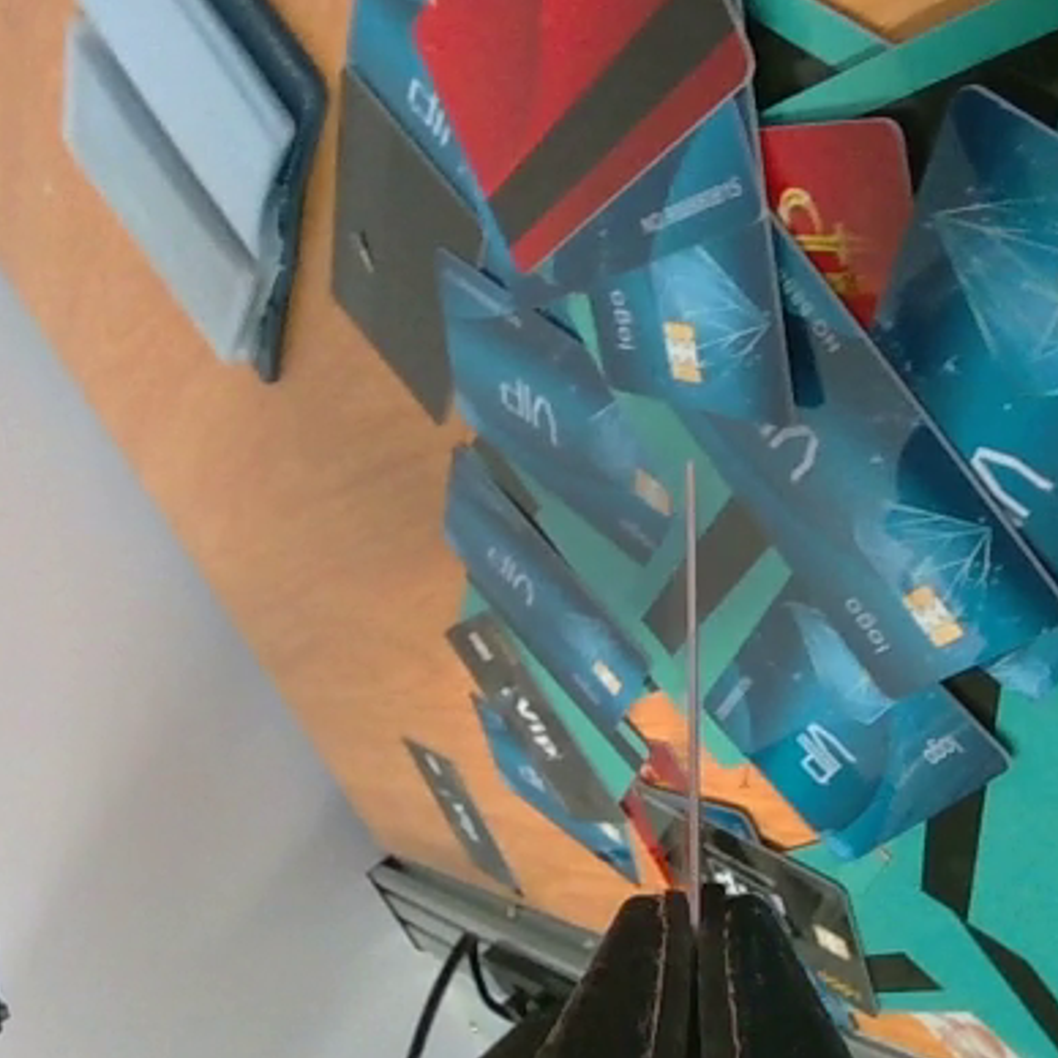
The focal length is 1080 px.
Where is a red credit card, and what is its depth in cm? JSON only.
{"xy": [838, 175], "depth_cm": 15.3}
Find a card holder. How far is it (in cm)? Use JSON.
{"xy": [208, 99], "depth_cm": 27.9}
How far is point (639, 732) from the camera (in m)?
0.32
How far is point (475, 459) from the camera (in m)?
0.30
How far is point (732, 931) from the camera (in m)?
0.08
